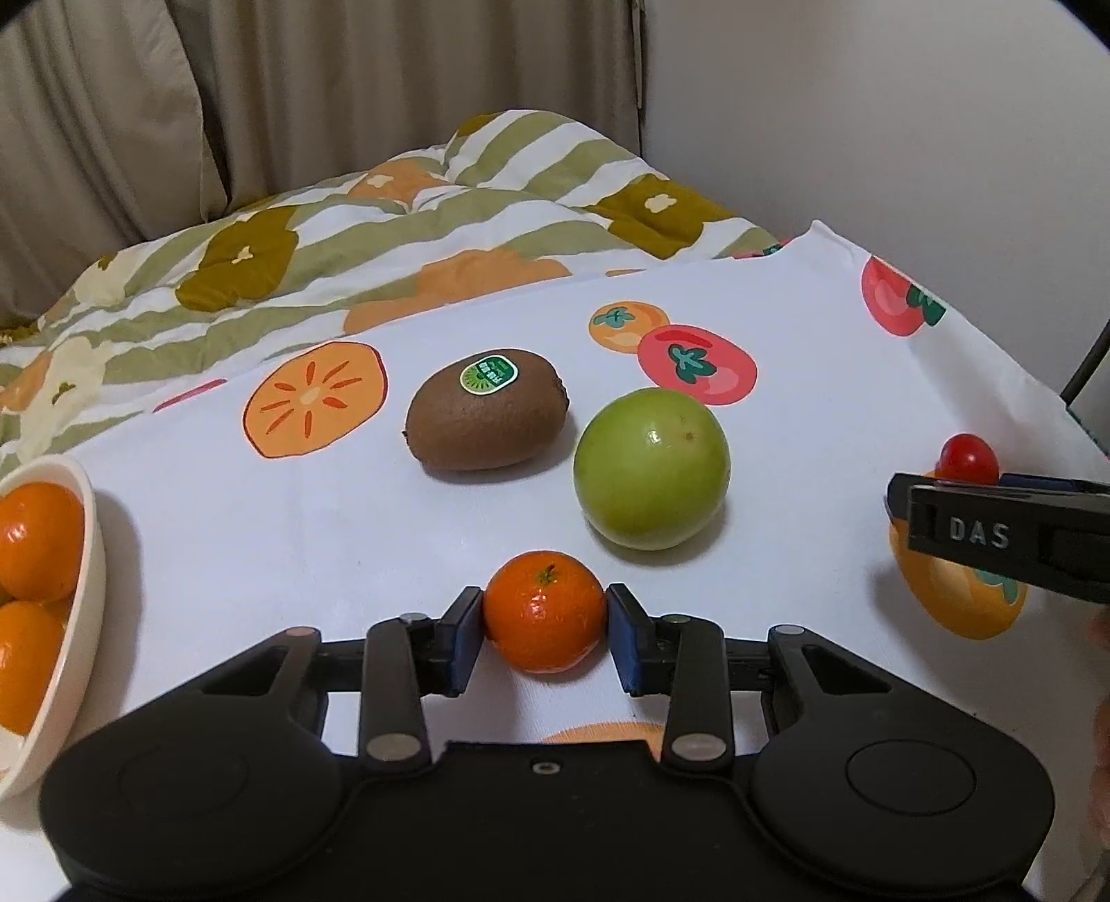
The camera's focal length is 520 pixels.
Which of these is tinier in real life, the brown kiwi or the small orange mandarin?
The small orange mandarin
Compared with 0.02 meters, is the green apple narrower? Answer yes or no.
No
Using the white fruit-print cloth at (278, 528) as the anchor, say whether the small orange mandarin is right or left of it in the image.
Right
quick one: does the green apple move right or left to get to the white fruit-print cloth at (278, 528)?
Left
